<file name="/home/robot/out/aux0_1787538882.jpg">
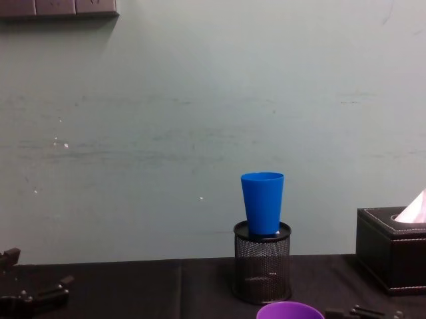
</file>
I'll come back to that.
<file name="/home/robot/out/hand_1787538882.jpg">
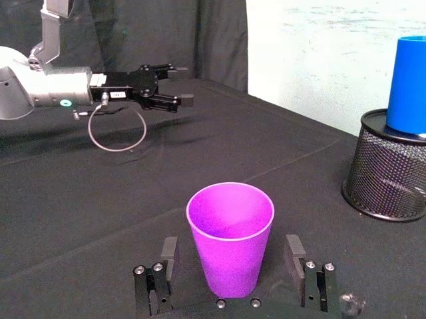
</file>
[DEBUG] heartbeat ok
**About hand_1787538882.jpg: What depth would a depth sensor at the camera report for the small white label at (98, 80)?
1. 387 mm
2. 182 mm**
1. 387 mm

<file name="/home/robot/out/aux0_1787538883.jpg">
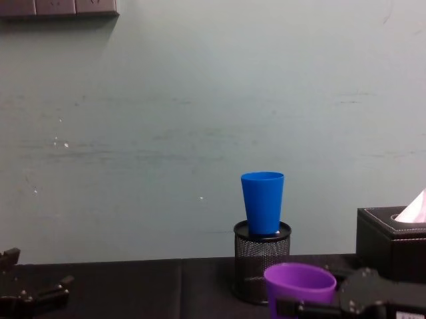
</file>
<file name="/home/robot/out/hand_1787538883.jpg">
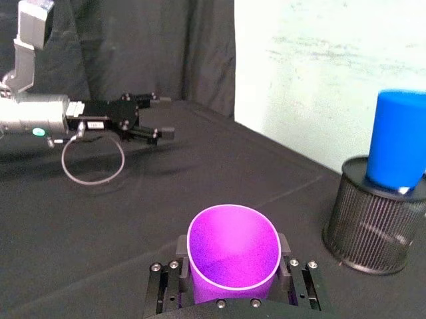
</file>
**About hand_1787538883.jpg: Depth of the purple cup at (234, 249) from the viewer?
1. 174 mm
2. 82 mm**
1. 174 mm

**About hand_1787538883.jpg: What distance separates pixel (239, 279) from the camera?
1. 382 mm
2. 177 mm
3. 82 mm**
2. 177 mm

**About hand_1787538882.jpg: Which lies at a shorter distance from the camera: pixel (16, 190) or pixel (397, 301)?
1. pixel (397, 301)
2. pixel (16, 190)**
1. pixel (397, 301)

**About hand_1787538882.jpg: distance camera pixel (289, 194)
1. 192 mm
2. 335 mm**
2. 335 mm

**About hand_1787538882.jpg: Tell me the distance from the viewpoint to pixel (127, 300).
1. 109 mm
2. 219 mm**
2. 219 mm

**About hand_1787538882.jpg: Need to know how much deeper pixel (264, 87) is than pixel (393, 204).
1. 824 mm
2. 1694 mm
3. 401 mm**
1. 824 mm

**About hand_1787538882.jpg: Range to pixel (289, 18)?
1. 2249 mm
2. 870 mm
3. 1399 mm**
2. 870 mm

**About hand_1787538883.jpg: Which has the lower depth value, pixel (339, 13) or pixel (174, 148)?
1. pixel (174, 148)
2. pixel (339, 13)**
1. pixel (174, 148)

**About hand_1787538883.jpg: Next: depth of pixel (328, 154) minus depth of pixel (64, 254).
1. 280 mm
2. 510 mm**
2. 510 mm

